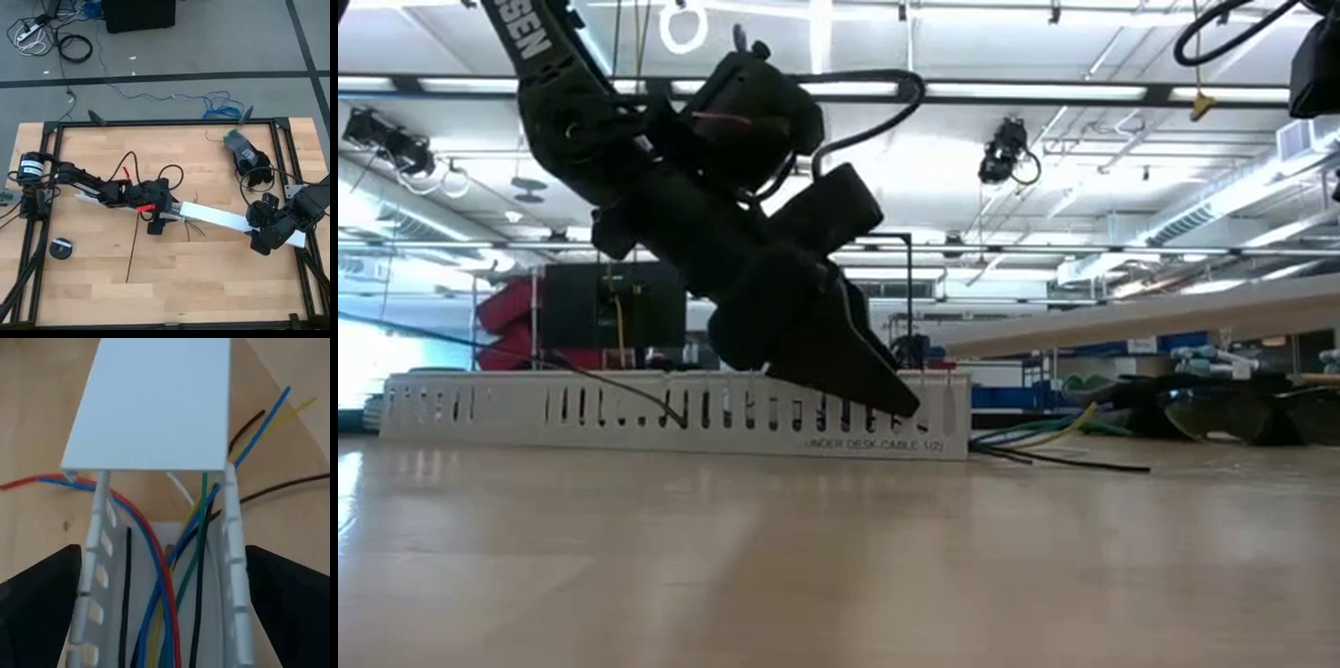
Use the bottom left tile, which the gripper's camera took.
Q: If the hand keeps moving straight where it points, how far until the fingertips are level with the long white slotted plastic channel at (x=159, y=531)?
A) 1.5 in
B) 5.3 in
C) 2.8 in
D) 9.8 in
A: A
